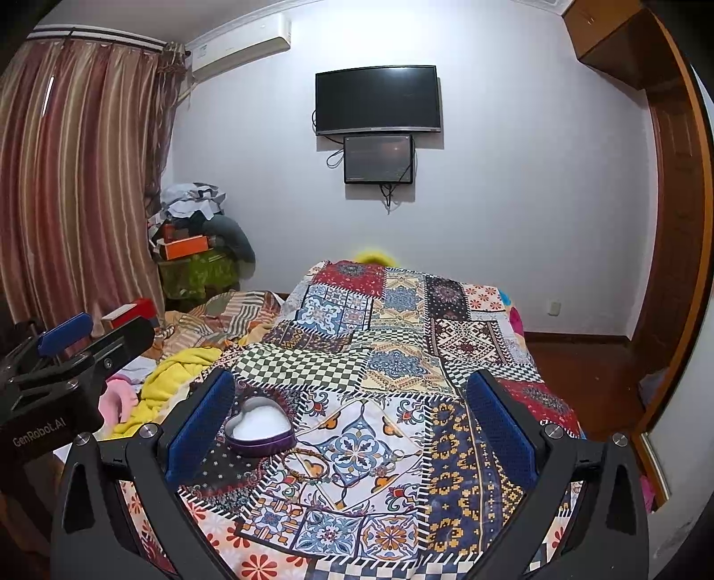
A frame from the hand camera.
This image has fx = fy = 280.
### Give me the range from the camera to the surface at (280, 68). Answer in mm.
Around 1361 mm.

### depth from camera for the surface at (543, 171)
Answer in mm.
About 1216 mm.

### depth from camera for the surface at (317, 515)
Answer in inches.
The camera is 9.5 in from the surface at (317, 515).

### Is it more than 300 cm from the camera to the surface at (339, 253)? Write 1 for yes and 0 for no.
0

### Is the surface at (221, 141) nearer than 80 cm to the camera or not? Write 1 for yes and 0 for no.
0

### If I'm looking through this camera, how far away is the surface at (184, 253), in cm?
Looks like 146.1 cm.

